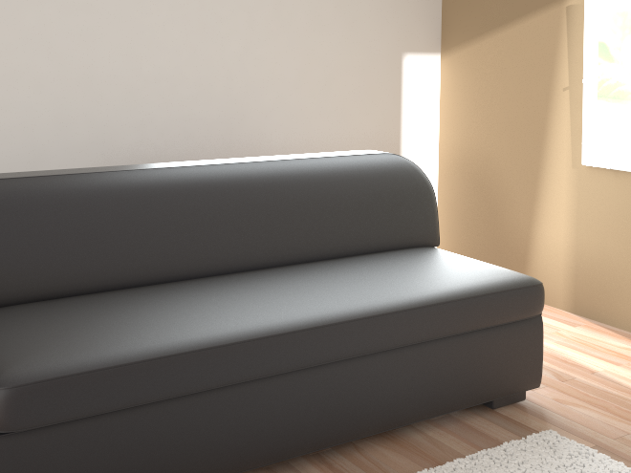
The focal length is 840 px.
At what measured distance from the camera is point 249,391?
8.35ft

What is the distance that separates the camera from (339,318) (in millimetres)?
2676

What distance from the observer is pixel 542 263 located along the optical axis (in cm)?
450

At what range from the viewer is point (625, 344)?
3965 millimetres

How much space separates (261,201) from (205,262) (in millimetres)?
352

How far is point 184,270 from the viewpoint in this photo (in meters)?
2.97

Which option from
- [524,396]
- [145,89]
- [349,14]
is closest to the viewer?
[524,396]

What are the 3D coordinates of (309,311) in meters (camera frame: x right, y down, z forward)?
(-0.02, 0.23, 2.69)

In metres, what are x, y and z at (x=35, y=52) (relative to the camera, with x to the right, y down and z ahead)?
(-1.22, -0.80, 3.54)

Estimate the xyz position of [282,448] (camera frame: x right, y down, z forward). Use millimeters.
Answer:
(-103, 622, 2651)

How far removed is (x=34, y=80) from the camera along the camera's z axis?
357 cm

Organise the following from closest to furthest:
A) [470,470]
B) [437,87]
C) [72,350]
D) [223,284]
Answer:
[72,350]
[470,470]
[223,284]
[437,87]

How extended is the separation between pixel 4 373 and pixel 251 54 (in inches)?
95.1

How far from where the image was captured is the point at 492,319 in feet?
9.98

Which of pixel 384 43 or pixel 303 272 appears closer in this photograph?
pixel 303 272

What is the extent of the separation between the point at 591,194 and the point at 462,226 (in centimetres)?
91

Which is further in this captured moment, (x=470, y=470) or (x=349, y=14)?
(x=349, y=14)

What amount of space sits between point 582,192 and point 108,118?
2.31 metres

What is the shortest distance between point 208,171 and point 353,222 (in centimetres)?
63

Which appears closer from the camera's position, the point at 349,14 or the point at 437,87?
the point at 349,14

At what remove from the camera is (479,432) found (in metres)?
3.04

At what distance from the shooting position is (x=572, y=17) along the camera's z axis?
162 inches

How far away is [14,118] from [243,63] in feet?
3.85
